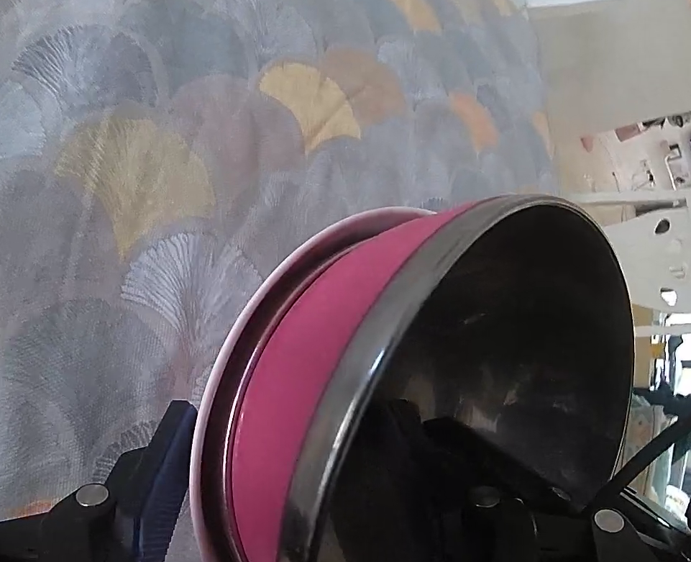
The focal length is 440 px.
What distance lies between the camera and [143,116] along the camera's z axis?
0.448 feet

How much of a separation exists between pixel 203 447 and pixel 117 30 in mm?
148

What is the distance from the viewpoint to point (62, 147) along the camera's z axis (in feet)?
0.383

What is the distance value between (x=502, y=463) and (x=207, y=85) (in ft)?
0.531

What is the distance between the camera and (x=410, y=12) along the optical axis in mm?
257

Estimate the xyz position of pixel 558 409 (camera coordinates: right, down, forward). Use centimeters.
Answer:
(7.1, 4.1, 12.9)

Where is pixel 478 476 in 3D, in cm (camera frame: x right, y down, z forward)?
(3.1, 4.3, 8.8)

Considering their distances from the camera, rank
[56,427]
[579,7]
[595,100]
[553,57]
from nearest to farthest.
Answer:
[56,427] → [579,7] → [553,57] → [595,100]

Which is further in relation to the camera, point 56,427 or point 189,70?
point 189,70

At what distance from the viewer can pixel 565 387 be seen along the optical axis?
127 millimetres

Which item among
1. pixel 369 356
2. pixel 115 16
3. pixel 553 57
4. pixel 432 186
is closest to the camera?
pixel 369 356

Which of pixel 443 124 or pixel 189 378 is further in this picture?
pixel 443 124

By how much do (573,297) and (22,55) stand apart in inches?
7.57

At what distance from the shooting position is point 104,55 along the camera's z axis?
127mm

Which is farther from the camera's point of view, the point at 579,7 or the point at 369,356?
the point at 579,7

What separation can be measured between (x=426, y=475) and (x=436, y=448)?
0.39 inches

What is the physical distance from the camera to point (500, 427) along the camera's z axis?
137 millimetres

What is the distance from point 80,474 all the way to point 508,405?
0.141 metres

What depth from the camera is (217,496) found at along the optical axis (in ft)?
0.290

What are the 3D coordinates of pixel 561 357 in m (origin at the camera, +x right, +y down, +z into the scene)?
(0.068, 0.023, 0.125)

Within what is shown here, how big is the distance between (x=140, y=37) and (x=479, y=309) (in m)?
0.155

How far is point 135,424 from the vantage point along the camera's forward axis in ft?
0.412

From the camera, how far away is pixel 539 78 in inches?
15.68
